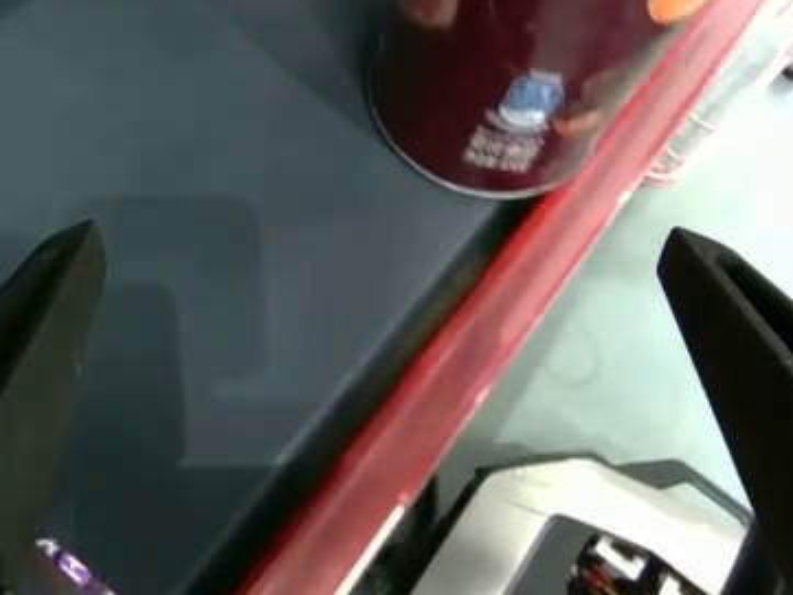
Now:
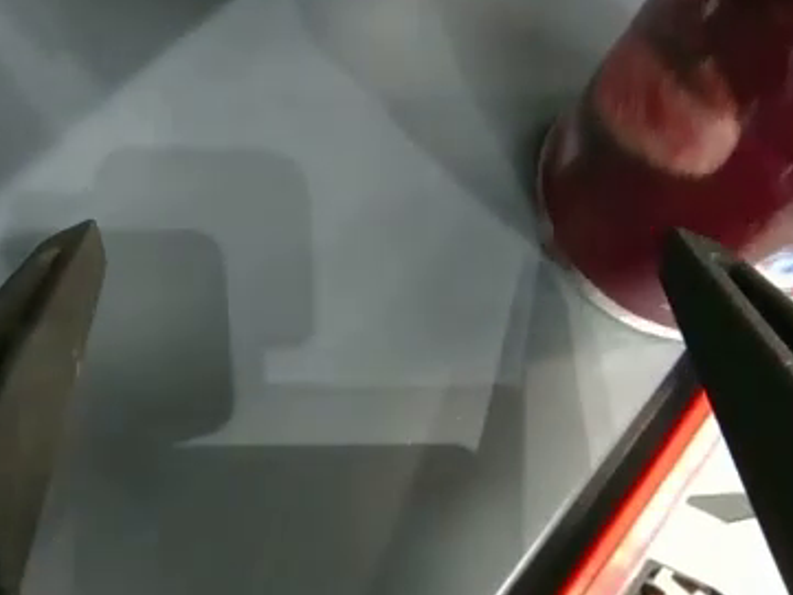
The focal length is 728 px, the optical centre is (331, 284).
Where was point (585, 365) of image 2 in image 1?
[405, 219]
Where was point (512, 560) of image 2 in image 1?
[341, 368]
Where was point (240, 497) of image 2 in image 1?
[112, 328]
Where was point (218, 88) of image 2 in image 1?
[97, 13]
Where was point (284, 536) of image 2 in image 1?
[149, 357]
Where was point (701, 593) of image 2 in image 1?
[639, 558]
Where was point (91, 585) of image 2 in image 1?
out of view
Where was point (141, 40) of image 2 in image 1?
out of view
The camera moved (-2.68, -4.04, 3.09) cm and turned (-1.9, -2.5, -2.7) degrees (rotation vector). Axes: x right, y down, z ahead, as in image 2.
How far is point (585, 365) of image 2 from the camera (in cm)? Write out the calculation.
Same point in image 1: (405, 219)
Lens distortion: small
Corrected for the turn = (405, 219) rotated by (1.9, 2.5, 2.7) degrees = (441, 199)
Disparity in y = 199 − 365 = -166 px
Pixels from centre = 199 − 284 = -85 px
Depth = (focal length × move down − pixels from centre × move ahead) / disparity = (728 × (-4.04) − (-85) × 3.09) / (-166) = (-2941.12 − (-262.65)) / (-166) = -2678.47 / (-166) = 16.1 cm
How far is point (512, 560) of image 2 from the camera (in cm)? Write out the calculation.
Same point in image 1: (341, 368)
Lens distortion: small
Corrected for the turn = (341, 368) rotated by (1.9, 2.5, 2.7) degrees = (369, 345)
Disparity in y = 345 − 560 = -215 px
Pixels from centre = 345 − 284 = 61 px
Depth = (focal length × move down − pixels from centre × move ahead) / disparity = (728 × (-4.04) − 61 × 3.09) / (-215) = (-2941.12 − 188.49) / (-215) = -3129.61 / (-215) = 14.6 cm
